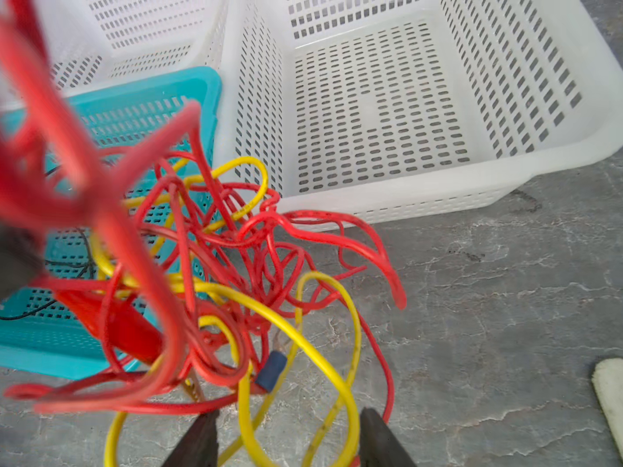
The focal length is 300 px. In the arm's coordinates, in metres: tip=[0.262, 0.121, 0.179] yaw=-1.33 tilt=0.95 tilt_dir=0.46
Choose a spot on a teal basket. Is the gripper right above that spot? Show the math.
Teal basket: pixel (50, 357)
Going straight down, the gripper lands at: (343, 415)
Offset right in the picture ≈ -0.185 m
Offset up in the picture ≈ 0.035 m
Picture right, in the arm's axes = (cos(yaw), sin(yaw)) = (cos(-1.33), sin(-1.33)) = (0.238, -0.971)
Picture up, in the arm's axes = (-sin(yaw), cos(yaw)) = (0.971, 0.238)
Move = offset right * picture right + offset up * picture up = -0.185 * (0.238, -0.971) + 0.035 * (0.971, 0.238) = (-0.010, 0.188) m
Target = tip + move = (0.262, 0.121) + (-0.010, 0.188) = (0.252, 0.309) m
Length of the move = sqrt((-0.010)^2 + 0.188^2) = 0.188 m
Lined up (within 0.02 m)? 0.188 >= 0.02, so no
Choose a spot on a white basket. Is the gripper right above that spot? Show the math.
White basket: pixel (402, 107)
Going straight down, the gripper lands at: (343, 415)
Offset right in the picture ≈ 0.089 m
Offset up in the picture ≈ 0.284 m
Picture right, in the arm's axes = (cos(yaw), sin(yaw)) = (cos(-1.33), sin(-1.33)) = (0.238, -0.971)
Picture up, in the arm's axes = (-sin(yaw), cos(yaw)) = (0.971, 0.238)
Move = offset right * picture right + offset up * picture up = 0.089 * (0.238, -0.971) + 0.284 * (0.971, 0.238) = (0.297, -0.019) m
Target = tip + move = (0.262, 0.121) + (0.297, -0.019) = (0.559, 0.102) m
Length of the move = sqrt(0.297^2 + (-0.019)^2) = 0.298 m
Lined up (within 0.02 m)? 0.298 >= 0.02, so no
